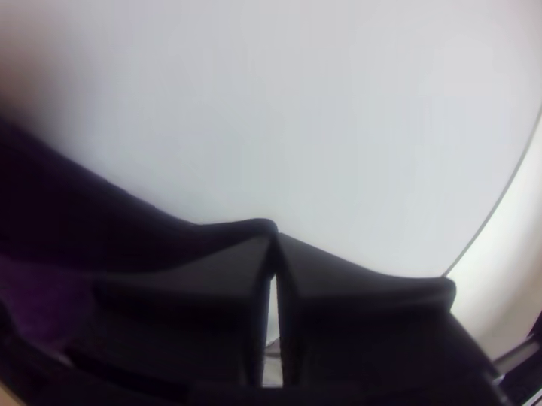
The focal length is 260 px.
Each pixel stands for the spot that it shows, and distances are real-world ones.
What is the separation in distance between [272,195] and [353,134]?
17.2 centimetres

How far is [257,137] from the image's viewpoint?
393mm

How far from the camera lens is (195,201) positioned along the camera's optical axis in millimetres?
426

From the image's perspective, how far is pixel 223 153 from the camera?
15.63 inches

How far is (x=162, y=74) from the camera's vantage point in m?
0.330

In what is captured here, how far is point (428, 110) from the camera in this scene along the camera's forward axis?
1.321ft

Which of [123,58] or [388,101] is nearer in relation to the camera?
[123,58]

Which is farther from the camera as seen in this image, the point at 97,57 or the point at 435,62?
the point at 435,62

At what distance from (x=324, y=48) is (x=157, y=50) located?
259 mm

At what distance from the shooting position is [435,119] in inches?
16.24

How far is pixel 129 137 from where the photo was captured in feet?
1.185

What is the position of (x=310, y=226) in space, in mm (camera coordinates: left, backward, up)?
(-73, -476, -45)

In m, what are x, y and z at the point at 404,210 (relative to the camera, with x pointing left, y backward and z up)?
(-0.278, -0.490, -0.021)

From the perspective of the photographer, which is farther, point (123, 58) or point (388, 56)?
point (388, 56)

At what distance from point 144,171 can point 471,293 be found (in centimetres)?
107.5

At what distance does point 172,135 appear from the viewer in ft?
1.224

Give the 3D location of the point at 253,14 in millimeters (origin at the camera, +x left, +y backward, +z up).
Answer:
(28, -306, 275)

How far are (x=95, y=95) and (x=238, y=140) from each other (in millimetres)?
257

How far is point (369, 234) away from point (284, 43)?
394mm

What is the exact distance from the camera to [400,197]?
1.559 ft

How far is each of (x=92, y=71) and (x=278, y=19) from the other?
0.314 m
